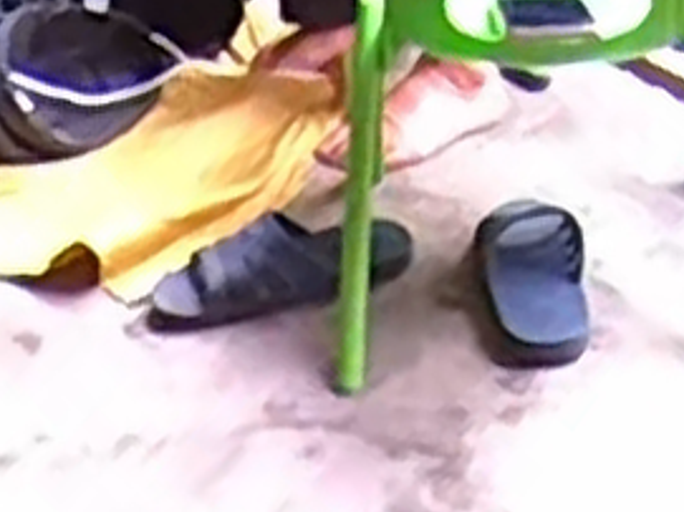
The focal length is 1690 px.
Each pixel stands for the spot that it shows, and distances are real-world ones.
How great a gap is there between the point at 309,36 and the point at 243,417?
2.300ft

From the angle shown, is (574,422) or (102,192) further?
(102,192)

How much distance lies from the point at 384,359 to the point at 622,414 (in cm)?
21.7

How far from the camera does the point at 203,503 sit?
136.4 centimetres

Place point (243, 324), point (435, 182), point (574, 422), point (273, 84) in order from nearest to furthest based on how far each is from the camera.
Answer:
point (574, 422)
point (243, 324)
point (435, 182)
point (273, 84)

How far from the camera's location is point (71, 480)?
55.30 inches

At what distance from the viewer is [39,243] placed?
1732 mm

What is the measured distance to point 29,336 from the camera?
156.4cm

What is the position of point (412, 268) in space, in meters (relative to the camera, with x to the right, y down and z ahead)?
(0.067, 0.012, 1.588)

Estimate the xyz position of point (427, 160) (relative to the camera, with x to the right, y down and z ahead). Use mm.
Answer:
(90, -101, 1774)

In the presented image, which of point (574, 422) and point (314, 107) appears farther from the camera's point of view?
point (314, 107)

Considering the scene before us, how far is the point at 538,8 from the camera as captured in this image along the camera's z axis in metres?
1.389

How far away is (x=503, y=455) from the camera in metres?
1.361

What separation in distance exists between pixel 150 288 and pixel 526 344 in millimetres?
387

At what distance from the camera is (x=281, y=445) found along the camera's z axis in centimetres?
141.5

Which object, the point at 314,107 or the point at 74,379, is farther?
the point at 314,107

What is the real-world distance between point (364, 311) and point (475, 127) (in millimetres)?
427

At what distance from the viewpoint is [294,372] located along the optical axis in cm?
149.5

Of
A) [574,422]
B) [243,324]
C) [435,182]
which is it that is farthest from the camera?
[435,182]

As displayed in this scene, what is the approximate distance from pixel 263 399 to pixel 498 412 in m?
0.205

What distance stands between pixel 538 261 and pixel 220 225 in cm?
33.7

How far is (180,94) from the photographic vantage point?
187.5 centimetres

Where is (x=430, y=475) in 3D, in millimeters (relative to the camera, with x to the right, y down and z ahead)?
(71, 174, 1349)
